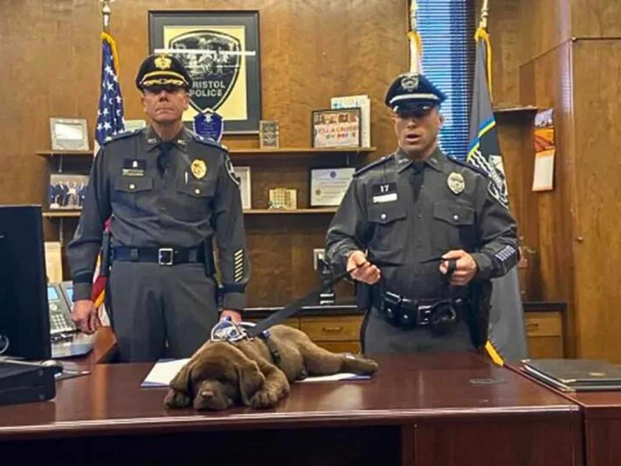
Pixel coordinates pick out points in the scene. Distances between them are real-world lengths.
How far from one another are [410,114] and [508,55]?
2327 mm

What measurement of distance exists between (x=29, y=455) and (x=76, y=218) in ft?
8.57

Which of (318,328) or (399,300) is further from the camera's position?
(318,328)

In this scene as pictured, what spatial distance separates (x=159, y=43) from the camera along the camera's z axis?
4.39 meters

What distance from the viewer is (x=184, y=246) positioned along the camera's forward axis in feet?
9.19

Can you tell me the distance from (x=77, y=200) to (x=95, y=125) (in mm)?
418

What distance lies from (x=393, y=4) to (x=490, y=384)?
3.17 meters

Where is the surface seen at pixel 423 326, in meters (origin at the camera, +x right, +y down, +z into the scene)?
(0.34, 0.28, 2.48)

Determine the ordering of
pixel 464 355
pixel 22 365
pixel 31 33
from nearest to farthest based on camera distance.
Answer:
pixel 22 365
pixel 464 355
pixel 31 33

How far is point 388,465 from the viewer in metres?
1.95

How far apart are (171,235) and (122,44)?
1964mm

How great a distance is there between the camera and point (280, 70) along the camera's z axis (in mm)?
4478

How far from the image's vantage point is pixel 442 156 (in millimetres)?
2659

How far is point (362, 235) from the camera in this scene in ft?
8.73

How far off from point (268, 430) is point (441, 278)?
87cm

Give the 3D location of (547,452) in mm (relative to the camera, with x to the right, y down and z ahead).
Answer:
(440, 408, 1533)

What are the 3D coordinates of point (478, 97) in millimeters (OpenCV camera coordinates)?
(860, -694, 4225)

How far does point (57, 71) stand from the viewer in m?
4.38

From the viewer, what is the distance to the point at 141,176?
285 cm

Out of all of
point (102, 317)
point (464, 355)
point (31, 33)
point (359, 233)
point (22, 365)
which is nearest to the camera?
point (22, 365)

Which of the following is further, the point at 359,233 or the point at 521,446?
the point at 359,233

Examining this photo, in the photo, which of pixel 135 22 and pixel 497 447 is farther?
pixel 135 22

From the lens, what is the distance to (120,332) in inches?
110
